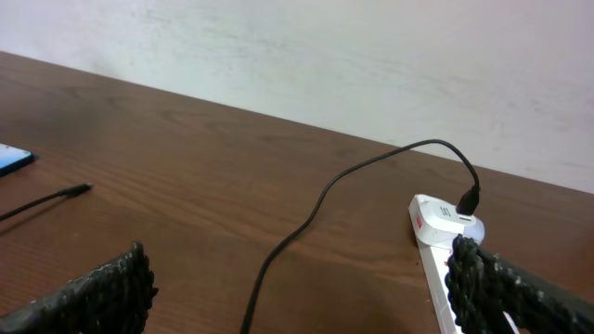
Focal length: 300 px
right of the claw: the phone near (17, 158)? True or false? false
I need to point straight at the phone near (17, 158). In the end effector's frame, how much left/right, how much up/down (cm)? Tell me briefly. Shift 33.7 centimetres to the left and 7.1 centimetres down.
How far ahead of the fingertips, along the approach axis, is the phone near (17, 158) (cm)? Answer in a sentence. Only counting the approach direction, the phone near (17, 158) is forward of the fingertip plane by 25.8 centimetres.
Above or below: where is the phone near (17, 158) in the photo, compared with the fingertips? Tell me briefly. In the photo, the phone near (17, 158) is above the fingertips.
